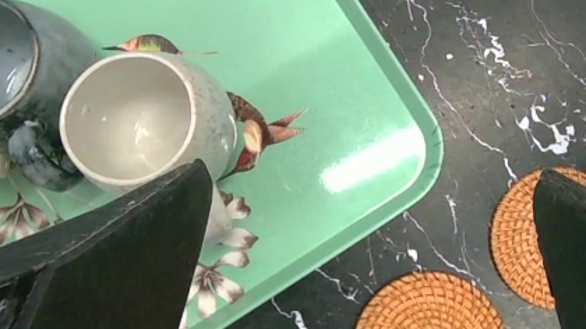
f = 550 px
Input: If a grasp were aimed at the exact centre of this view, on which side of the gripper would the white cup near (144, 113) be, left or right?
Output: left
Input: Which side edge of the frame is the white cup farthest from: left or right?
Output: right
